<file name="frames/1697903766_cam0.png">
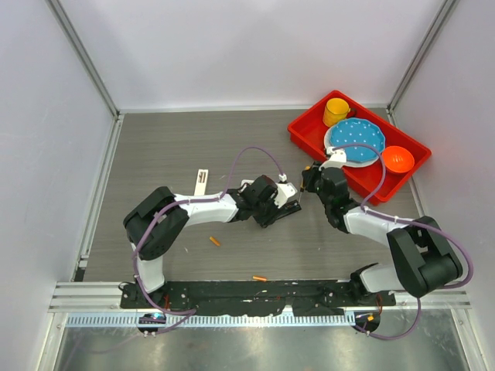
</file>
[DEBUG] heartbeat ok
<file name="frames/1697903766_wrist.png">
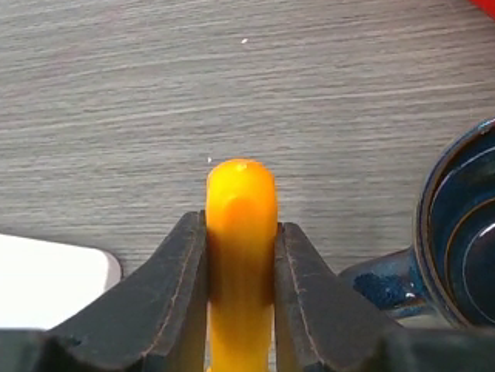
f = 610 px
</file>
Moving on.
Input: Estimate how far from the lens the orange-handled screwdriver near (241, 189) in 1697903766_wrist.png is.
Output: 12.6 centimeters
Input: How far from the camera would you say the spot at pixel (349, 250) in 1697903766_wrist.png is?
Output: 23.4 centimeters
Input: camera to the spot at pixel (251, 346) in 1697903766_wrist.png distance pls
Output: 14.6 centimeters
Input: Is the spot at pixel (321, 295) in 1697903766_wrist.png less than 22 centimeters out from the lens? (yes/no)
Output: yes
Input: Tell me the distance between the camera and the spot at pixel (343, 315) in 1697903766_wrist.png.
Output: 8.7 centimeters
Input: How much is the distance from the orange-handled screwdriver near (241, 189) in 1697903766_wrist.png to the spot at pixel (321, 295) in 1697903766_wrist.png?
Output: 3.6 centimeters
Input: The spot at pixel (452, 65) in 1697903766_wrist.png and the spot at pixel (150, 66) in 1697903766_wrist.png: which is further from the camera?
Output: the spot at pixel (150, 66) in 1697903766_wrist.png
